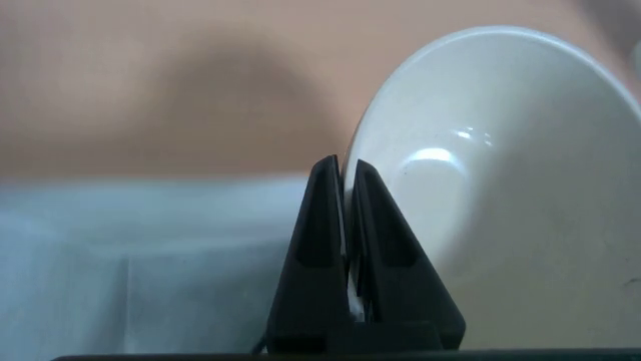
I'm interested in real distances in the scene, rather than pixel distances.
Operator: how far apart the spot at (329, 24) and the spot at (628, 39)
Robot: 0.427 meters
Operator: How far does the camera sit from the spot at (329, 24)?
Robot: 0.254 meters
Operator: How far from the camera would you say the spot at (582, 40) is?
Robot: 0.374 meters
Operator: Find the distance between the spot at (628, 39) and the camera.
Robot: 0.415 meters
